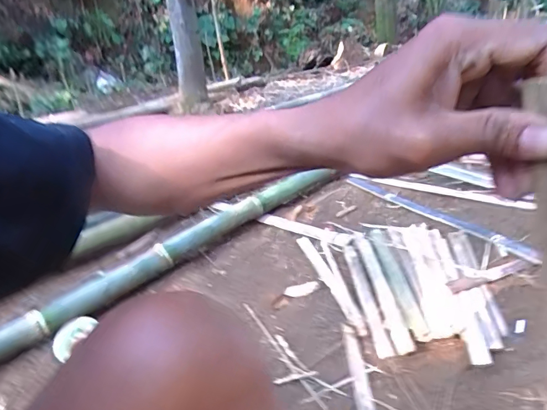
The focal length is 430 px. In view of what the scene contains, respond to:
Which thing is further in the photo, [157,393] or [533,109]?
[157,393]

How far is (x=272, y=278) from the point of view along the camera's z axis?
1135mm

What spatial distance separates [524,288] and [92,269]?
1.149m

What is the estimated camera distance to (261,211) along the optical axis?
139.7 cm

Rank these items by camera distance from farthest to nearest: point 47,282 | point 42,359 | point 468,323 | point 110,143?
point 47,282
point 42,359
point 468,323
point 110,143

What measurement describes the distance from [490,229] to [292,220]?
0.585 meters

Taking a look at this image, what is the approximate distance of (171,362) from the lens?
27.9 centimetres

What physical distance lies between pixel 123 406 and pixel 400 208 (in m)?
1.176

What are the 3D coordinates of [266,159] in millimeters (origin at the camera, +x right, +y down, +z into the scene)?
(-4, -28, 262)

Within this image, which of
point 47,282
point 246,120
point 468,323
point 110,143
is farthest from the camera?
point 47,282

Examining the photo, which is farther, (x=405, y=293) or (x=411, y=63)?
(x=405, y=293)

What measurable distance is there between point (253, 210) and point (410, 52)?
47.76 inches

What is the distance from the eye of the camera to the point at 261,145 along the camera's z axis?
254 millimetres

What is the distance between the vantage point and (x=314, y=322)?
944 millimetres

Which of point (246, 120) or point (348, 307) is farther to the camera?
point (348, 307)

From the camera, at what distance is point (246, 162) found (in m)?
0.274

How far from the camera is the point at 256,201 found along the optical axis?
54.78 inches

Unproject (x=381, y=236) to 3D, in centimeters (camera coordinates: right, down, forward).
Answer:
(30.4, 8.9, 117.7)

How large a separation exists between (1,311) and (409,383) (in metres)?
1.045

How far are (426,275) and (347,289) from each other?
19.4 cm

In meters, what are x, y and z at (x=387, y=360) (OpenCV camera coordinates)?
(0.223, 0.304, 0.817)

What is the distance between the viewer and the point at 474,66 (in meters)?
0.182

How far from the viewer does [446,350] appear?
83.1cm
